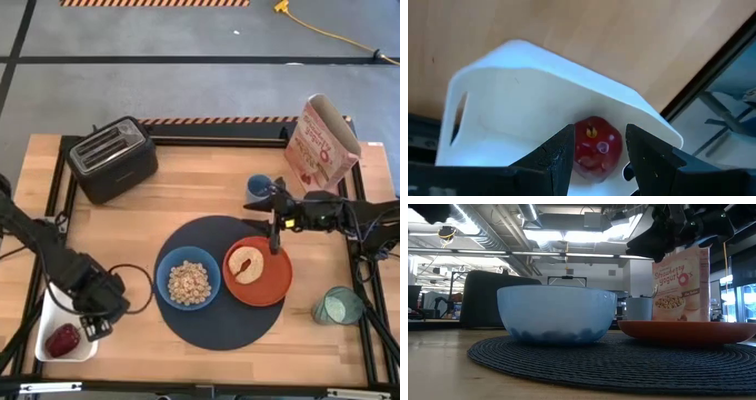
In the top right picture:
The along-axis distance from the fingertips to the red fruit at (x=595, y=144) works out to 2 inches.
